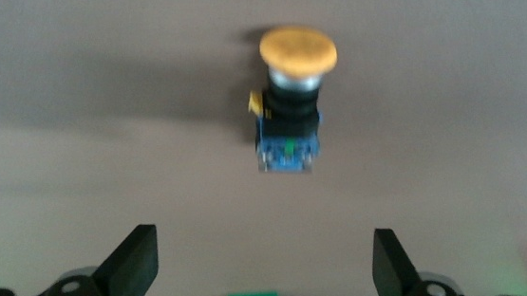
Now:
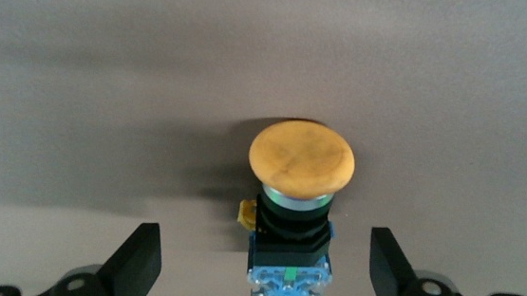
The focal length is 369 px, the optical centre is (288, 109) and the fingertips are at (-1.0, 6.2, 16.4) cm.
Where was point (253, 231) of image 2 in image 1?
[260, 114]
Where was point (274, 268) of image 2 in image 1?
[277, 140]
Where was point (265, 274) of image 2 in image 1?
[270, 148]
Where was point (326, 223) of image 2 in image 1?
[315, 108]
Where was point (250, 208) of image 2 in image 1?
[257, 97]
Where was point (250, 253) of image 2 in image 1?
[257, 134]
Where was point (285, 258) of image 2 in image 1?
[285, 132]
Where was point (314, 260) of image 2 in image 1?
[307, 132]
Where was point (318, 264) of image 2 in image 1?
[310, 135]
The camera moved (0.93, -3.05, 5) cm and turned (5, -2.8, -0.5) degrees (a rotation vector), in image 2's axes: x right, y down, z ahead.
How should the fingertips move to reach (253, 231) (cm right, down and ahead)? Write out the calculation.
In image 1: (260, 114)
Lens distortion: small
Corrected for the turn = (260, 114) rotated by (-5, 2.8, 0.5) degrees = (278, 146)
Shift in y = 146 − 231 = -85 px
Pixels from centre = 146 − 109 = 37 px
Depth = (focal length × move down − pixels from centre × move ahead) / shift = (369 × (-3.05) − 37 × 5) / (-85) = (-1125.45 − 185) / (-85) = -1310.45 / (-85) = 15.4 cm
Right of the camera = (x − centre x) × depth / focal length = (253 − 288) × 15.4 / 369 = -1.5 cm
Down from the camera = (y − centre y) × depth / focal length = (231 − 109) × 15.4 / 369 = 5.1 cm
Offset = (right, down, depth) − fingertips = (-1.5, 5.1, 15.4) − (-1.0, 6.2, 16.4) = (-0.5, -1.1, -1.0) cm
Is that point where the fingertips would close? maybe
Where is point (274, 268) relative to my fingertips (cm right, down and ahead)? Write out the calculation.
In image 1: (277, 140)
Lens distortion: small
Corrected for the turn = (277, 140) rotated by (-5, 2.8, 0.5) degrees = (295, 173)
Shift in y = 173 − 268 = -95 px
Pixels from centre = 173 − 109 = 64 px
Depth = (focal length × move down − pixels from centre × move ahead) / shift = (369 × (-3.05) − 64 × 5) / (-95) = (-1125.45 − 320) / (-95) = -1445.45 / (-95) = 15.2 cm
Right of the camera = (x − centre x) × depth / focal length = (274 − 288) × 15.2 / 369 = -0.6 cm
Down from the camera = (y − centre y) × depth / focal length = (268 − 109) × 15.2 / 369 = 6.5 cm
Offset = (right, down, depth) − fingertips = (-0.6, 6.5, 15.2) − (-1.0, 6.2, 16.4) = (0.4, 0.3, -1.2) cm
Is that point where the fingertips would close? yes
